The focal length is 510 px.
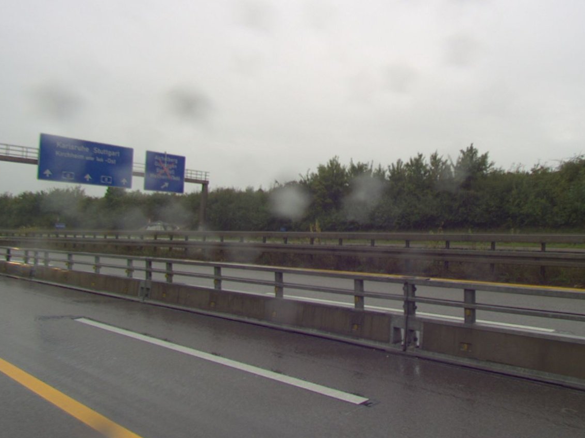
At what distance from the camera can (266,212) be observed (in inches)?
2249

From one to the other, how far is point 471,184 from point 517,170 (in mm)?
6954

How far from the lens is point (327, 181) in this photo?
52181 millimetres

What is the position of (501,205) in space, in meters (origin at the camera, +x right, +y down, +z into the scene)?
(15.76, -0.99, 37.53)

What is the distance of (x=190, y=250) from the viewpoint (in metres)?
23.6

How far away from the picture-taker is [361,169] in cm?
4962

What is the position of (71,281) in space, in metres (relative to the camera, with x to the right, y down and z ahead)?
(-5.10, 1.41, 12.48)

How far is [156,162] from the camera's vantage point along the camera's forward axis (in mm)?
58803

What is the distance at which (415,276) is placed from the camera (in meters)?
13.9

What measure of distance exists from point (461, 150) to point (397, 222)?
8.01 metres

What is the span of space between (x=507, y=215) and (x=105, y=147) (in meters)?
39.9

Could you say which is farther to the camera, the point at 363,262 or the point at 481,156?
the point at 481,156

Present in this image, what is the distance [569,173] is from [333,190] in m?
22.5

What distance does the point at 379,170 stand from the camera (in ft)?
163

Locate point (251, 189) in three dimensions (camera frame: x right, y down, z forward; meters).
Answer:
(-5.00, -3.66, 64.99)

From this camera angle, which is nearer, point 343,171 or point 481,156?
point 481,156

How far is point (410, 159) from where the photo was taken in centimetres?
4482

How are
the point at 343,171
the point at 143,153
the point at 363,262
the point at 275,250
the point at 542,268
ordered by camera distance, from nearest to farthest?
the point at 542,268 < the point at 363,262 < the point at 275,250 < the point at 343,171 < the point at 143,153

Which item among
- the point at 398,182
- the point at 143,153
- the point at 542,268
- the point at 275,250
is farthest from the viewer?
the point at 143,153

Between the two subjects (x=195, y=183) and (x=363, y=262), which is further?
(x=195, y=183)

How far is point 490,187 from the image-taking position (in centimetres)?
3869

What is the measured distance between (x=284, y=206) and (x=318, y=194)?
6.47 meters

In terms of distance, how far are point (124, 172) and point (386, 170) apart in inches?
1085
